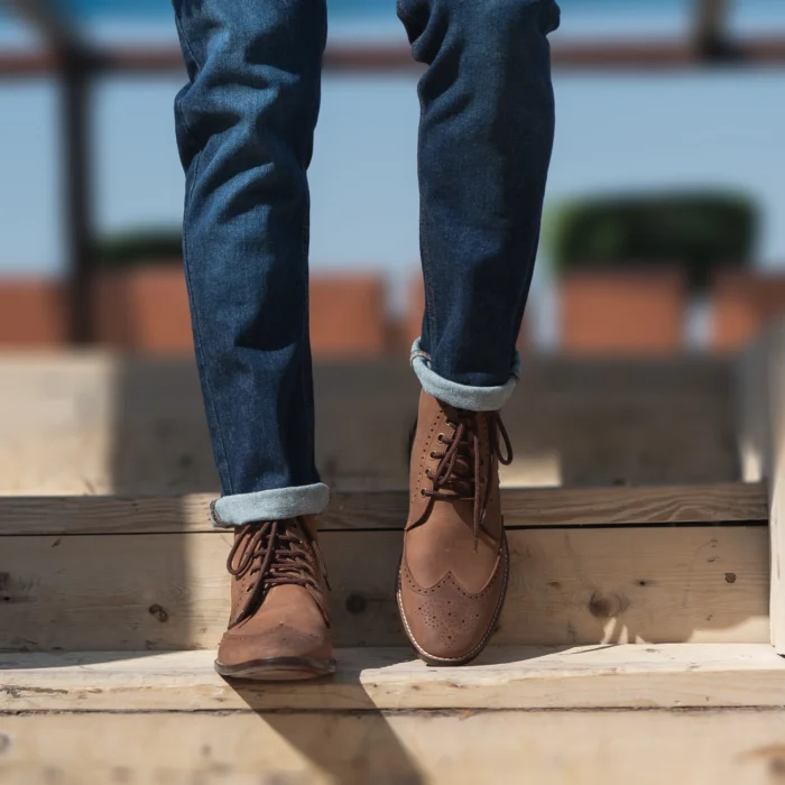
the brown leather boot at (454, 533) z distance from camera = 59.4 in
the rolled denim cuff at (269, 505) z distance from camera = 57.8 in
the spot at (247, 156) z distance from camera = 58.3 in
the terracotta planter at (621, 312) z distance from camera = 194.1 in
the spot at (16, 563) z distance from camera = 64.5 in
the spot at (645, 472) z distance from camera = 90.3 in
